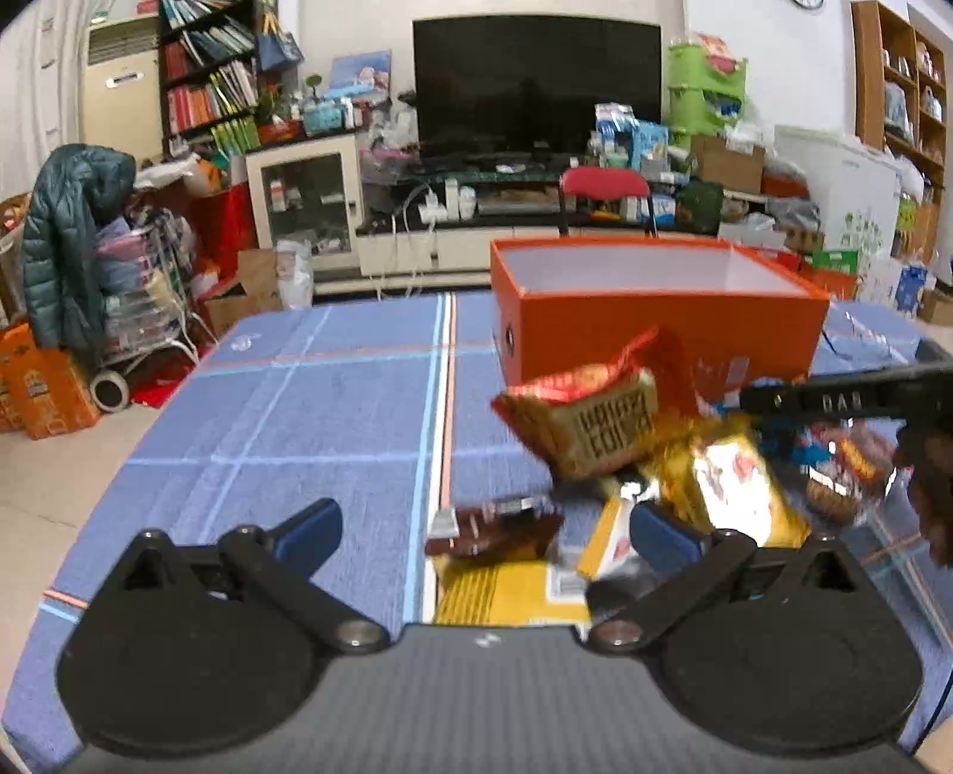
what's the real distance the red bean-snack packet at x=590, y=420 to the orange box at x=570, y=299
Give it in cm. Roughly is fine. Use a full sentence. A straight line from the red bean-snack packet at x=590, y=420 to the orange box at x=570, y=299 would be 9 cm long.
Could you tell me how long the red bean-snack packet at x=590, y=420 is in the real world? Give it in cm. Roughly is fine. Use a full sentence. The overall length of the red bean-snack packet at x=590, y=420 works out to 10 cm.
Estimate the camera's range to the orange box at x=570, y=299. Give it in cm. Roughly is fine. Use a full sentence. Along the camera's viewing axis, the orange box at x=570, y=299 is 28 cm out.
